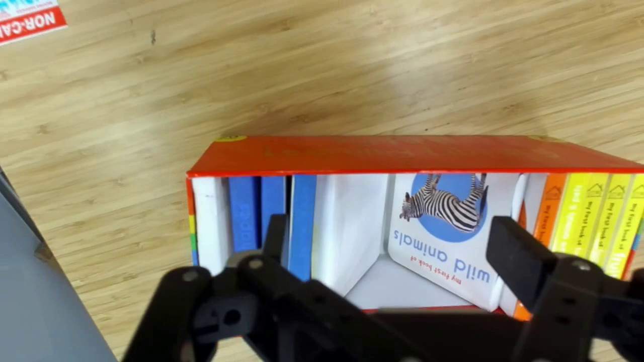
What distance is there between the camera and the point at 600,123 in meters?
0.30

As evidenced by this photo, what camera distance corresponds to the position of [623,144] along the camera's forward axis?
0.30 m

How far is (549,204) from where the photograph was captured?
0.21m

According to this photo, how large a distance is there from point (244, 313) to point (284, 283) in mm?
22

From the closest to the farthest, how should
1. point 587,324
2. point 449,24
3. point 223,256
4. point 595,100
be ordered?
point 587,324, point 223,256, point 449,24, point 595,100

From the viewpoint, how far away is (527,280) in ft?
0.43

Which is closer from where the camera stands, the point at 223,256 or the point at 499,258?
the point at 499,258

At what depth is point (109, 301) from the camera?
1.057ft

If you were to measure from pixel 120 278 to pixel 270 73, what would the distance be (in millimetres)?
215

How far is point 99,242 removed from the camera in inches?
11.88

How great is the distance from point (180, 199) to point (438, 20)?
23.5 centimetres

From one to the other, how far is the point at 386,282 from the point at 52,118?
27.4 centimetres

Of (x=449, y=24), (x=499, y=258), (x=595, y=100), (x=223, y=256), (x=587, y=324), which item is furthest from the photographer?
(x=595, y=100)

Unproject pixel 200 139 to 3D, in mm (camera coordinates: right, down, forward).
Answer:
(-91, -33, 278)

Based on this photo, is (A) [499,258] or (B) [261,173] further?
(B) [261,173]

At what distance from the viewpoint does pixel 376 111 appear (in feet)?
0.92

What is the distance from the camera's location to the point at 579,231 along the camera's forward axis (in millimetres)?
220

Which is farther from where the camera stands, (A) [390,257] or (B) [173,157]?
(A) [390,257]

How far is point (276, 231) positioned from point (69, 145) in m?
0.22

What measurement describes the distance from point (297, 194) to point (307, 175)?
1.2 centimetres

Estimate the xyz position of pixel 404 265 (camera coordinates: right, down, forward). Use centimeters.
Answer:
(6.7, 6.8, 30.3)

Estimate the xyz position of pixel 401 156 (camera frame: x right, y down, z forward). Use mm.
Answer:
(46, -15, 213)

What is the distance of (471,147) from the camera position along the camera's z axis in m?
0.24
